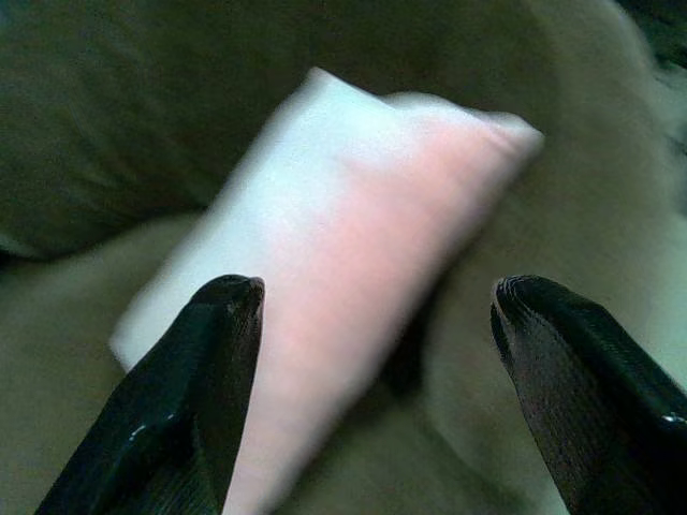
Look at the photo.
> please estimate depth for the pillow at (344,215)
(Unit: mm) Number only.
337
> How far is the pillow at (344,215) away from point (369,470) in mm? Number only.
254
> Quick one: depth of point (624,73) in mm? Number only.
335
> Where along the depth axis is point (605,332), counting from the camera in mm? Number only.
70
> I want to know how far point (510,260) is from point (624,73). (Unit: mm) Number only.
176
> Estimate how far point (516,320) lies from point (566,37) in the physical scene. (Unit: mm) Number only.
351
> At what distance from the camera does point (566,37) appear in mm? Number only.
349
